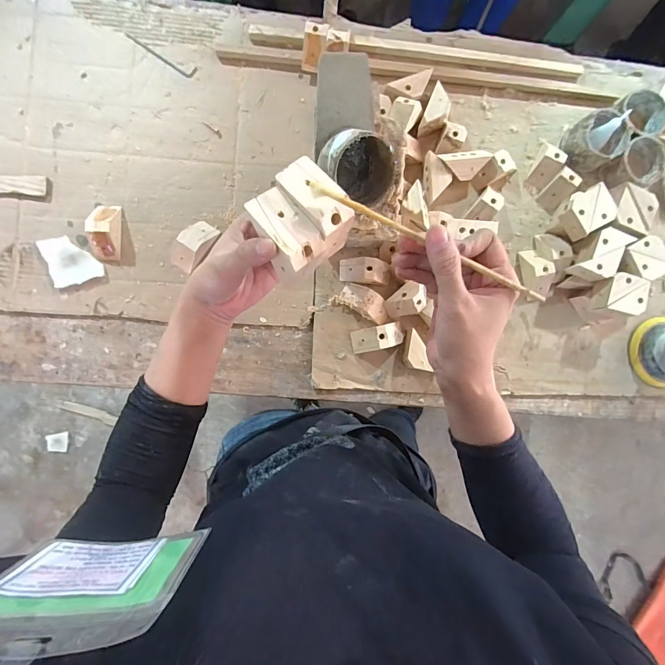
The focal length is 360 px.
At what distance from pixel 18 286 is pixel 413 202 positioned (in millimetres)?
629

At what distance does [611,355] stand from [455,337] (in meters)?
0.519

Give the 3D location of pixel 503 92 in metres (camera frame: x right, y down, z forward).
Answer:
(0.302, -0.425, 0.642)

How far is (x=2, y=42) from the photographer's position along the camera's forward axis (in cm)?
57.6

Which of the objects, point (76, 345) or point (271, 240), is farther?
point (76, 345)

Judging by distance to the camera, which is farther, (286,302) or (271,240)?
(286,302)

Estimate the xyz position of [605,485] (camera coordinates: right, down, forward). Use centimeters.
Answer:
(115.9, 65.1, 154.5)

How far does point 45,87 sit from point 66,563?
71.9cm

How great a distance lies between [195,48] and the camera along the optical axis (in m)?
0.605

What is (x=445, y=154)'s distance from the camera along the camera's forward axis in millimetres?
595

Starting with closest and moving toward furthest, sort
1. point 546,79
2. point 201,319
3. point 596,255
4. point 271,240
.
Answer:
point 271,240 < point 201,319 < point 596,255 < point 546,79

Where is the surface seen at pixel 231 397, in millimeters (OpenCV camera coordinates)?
(-382, 246, 1377)

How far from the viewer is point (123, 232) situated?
1.882 ft

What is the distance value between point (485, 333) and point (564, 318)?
0.445 metres

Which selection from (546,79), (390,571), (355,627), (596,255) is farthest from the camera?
(546,79)

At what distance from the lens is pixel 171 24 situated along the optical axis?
60.6 cm

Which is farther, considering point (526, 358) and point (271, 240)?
point (526, 358)

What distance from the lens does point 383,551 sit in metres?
0.230

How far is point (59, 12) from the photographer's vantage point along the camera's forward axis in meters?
0.588

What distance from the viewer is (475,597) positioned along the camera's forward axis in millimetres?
211

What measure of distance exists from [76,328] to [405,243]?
1.792ft

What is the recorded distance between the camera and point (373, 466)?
1.194ft

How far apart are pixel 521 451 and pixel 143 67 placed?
768 mm
